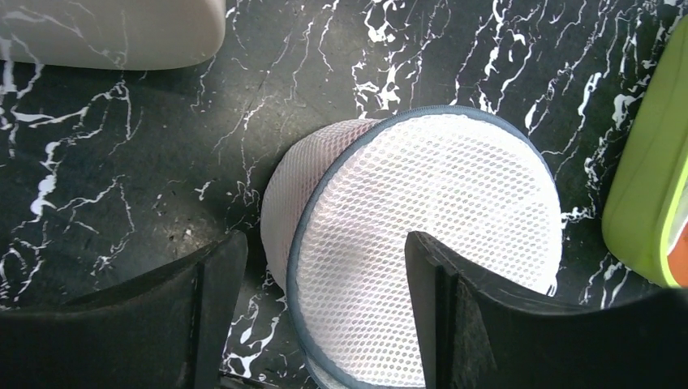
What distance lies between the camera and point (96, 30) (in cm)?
14.9

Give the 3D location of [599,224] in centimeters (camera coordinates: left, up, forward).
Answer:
(-29.7, -3.1, 40.5)

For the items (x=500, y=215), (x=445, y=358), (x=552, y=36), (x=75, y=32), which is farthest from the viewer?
(x=552, y=36)

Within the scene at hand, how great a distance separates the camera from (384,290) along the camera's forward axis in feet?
0.61

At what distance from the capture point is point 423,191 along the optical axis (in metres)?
0.18

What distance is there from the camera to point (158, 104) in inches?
10.07

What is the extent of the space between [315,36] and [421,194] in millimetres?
179

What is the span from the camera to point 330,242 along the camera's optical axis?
165 millimetres

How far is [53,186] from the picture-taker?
0.794 feet

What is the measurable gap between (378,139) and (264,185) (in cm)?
15.4

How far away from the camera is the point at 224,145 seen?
10.74 inches

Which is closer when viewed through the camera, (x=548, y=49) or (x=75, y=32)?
(x=75, y=32)

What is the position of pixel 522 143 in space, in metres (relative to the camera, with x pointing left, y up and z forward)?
(-0.091, 0.028, 0.179)

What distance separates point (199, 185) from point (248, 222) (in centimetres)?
4.7

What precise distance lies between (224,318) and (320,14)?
0.26 metres

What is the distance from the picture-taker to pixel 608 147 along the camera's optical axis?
1.297 ft

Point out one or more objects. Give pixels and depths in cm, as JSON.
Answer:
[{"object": "laundry bag", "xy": [439, 220], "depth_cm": 18.6}]
